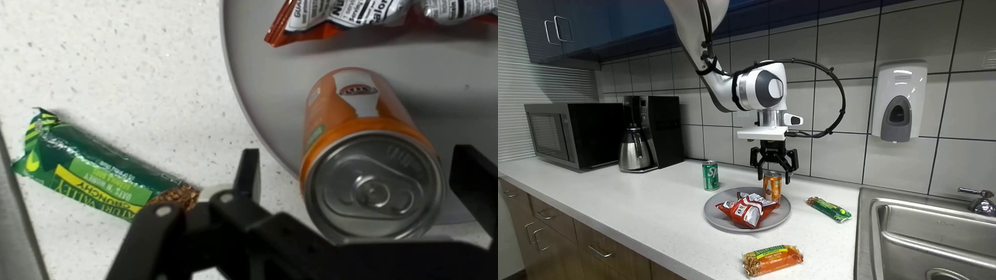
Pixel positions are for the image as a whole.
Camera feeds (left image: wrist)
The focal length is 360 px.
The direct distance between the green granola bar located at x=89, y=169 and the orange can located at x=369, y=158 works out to 18.6 centimeters.
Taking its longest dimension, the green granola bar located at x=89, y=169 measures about 9.5 centimeters.
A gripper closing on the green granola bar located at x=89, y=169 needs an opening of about 4.2 centimeters.
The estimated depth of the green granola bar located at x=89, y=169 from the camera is 23.1 centimeters.
